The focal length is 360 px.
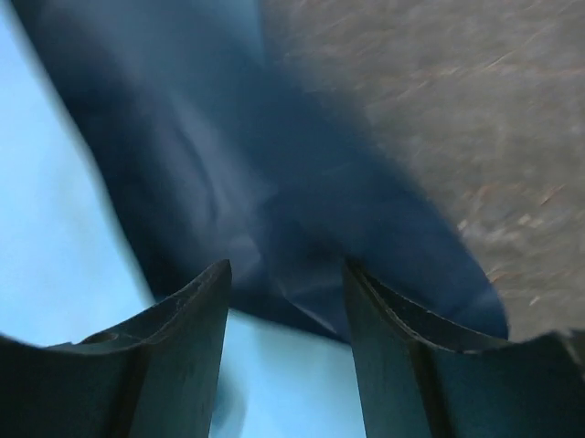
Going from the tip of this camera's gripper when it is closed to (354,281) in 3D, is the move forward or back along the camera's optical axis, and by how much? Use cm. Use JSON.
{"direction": "back", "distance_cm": 2.2}

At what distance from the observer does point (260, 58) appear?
214mm

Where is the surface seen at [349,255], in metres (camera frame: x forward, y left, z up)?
(0.203, -0.033, -0.020)

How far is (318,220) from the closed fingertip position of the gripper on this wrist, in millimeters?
63

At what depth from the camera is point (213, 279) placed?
0.12 meters

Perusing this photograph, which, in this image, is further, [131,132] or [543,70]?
[131,132]

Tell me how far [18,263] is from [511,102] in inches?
12.38

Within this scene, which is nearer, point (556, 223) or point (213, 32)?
point (556, 223)

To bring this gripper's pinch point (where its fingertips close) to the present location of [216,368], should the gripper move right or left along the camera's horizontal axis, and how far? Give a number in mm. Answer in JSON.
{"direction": "left", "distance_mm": 24}

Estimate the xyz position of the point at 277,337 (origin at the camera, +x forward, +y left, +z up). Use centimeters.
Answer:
(20.9, 0.8, -6.9)

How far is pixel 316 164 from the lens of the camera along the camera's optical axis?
20.7cm

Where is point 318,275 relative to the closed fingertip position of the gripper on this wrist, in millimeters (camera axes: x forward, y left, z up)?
(56, -18, -11)

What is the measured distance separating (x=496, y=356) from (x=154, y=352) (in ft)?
0.19

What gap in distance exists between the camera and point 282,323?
20.9cm

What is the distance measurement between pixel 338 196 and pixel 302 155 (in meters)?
0.03

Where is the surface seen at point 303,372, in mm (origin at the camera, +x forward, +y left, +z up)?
(206, -7, -89)

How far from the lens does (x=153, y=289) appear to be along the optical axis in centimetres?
22.3

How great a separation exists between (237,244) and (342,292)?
0.223 feet

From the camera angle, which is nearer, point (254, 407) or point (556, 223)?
point (556, 223)

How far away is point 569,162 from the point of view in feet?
0.60

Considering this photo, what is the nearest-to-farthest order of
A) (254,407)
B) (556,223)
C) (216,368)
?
(216,368) < (556,223) < (254,407)

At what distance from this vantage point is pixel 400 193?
0.651ft

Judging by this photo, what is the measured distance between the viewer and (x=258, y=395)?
0.690 ft

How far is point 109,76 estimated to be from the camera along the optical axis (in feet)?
0.76

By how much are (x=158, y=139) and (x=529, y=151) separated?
214 millimetres

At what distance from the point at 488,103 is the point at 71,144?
0.832 ft

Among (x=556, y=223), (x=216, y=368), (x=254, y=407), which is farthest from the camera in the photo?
(x=254, y=407)
